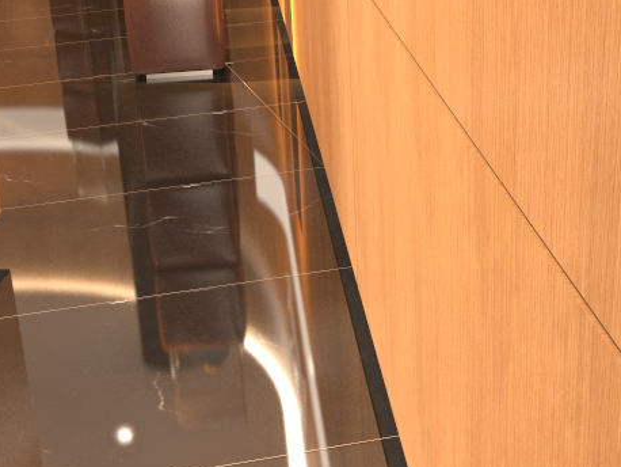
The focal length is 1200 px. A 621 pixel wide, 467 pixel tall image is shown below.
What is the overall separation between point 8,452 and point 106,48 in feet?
15.0

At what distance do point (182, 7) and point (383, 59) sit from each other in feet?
12.4

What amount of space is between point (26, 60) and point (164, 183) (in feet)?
8.55

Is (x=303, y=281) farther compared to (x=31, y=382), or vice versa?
(x=303, y=281)

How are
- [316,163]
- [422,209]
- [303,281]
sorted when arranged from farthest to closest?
[316,163], [303,281], [422,209]

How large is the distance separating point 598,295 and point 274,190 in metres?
3.38

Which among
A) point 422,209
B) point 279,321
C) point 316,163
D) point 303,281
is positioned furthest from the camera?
point 316,163

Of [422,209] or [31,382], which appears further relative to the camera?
[31,382]

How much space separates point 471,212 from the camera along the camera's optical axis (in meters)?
1.51

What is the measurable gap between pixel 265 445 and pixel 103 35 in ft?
16.6

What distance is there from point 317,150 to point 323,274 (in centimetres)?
130

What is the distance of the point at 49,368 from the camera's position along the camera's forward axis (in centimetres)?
306

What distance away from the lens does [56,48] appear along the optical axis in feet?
23.0

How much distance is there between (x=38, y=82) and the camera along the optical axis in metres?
6.21

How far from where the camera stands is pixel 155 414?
110 inches

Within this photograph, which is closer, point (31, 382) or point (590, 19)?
point (590, 19)

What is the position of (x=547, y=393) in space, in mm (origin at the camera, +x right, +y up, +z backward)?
(229, -155, -1168)

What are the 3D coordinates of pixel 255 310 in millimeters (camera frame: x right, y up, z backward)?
(-154, -214, -3349)

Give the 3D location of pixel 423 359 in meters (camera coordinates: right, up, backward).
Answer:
(0.19, -0.21, -2.02)

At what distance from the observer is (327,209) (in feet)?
13.5

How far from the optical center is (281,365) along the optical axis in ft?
9.89

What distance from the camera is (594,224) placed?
0.98 metres

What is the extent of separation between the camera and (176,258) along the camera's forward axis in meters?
3.75
